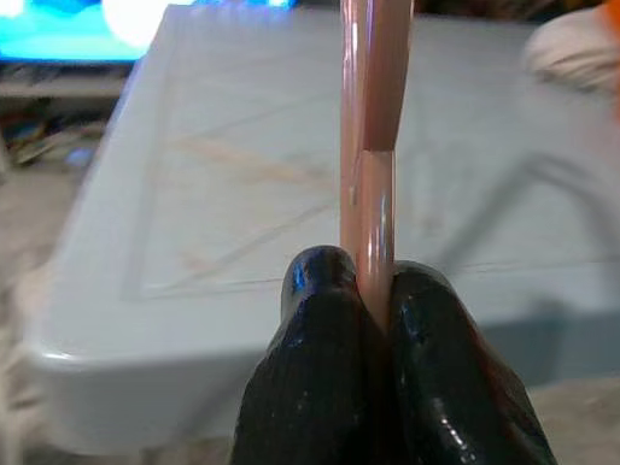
[request] Kindly provide the distance between pixel x=196, y=112 and pixel x=168, y=359.
(A) 15.4 cm
(B) 45.5 cm
(C) 31.7 cm
(D) 22.1 cm
[reply] D
[request] Kindly provide the distance between pixel x=588, y=170 and pixel x=142, y=327.
(A) 45.7 cm
(B) 24.2 cm
[reply] B
[request] Kindly provide the distance between pixel x=155, y=464 and pixel x=144, y=345.
(A) 255.5 cm
(B) 414.3 cm
(C) 97.1 cm
(D) 157.5 cm
[reply] C
[request] what is distance of pixel x=168, y=359 to the camera
(A) 28.0 cm
(B) 14.8 cm
[reply] B
